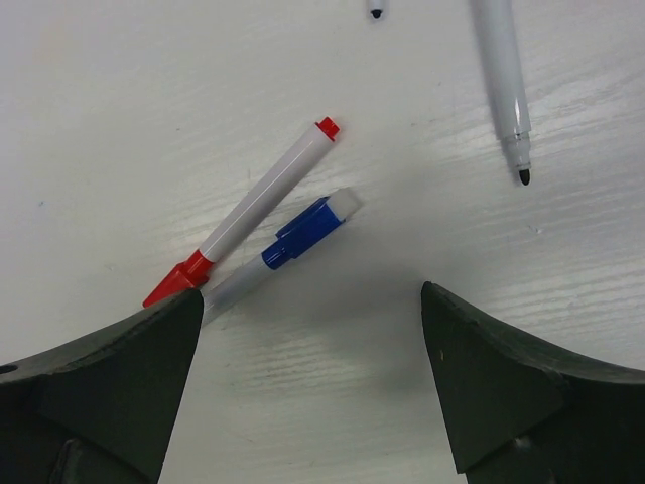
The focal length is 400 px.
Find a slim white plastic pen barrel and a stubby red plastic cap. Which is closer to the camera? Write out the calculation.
Slim white plastic pen barrel: at (494, 14), depth ≈ 13.2 cm
Stubby red plastic cap: at (188, 274), depth ≈ 15.8 cm
Depths: 13.2 < 15.8
Closer: slim white plastic pen barrel
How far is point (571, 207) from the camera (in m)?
0.14
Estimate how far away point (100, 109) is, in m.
0.16
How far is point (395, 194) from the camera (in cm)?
14.8
